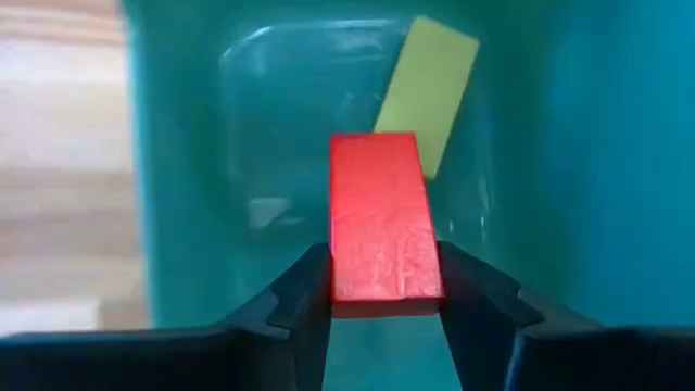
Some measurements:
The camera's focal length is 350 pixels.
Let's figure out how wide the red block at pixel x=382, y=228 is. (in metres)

0.030 m

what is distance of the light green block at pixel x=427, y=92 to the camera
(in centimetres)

14.5 cm

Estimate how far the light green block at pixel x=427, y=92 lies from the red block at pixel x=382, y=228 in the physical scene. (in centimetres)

7.1 cm

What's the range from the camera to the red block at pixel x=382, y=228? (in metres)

0.103 m

